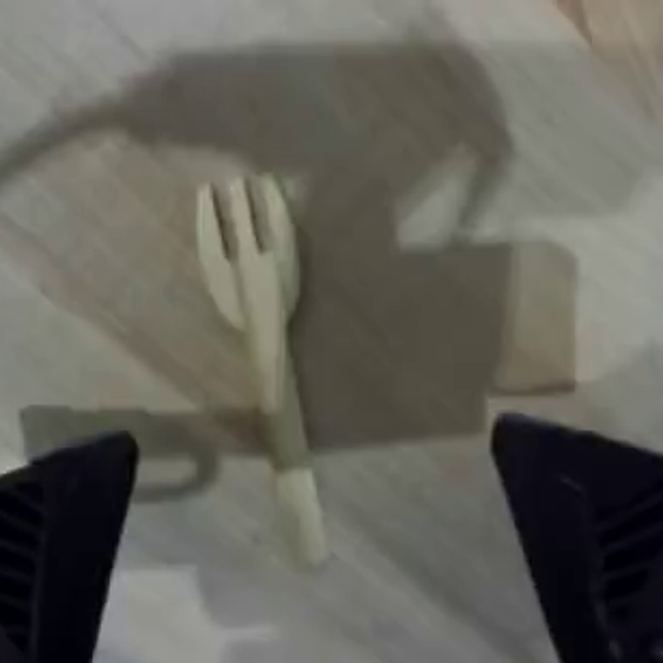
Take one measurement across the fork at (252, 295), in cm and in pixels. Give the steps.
Physical span ≈ 9.0 cm
Opposite edges: (238, 179), (278, 500)
Span in the image = √((278 - 238)² + (500 - 179)²) = 323 px
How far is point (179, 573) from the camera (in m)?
0.238
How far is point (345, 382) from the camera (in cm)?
21.9
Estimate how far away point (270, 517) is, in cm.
23.3
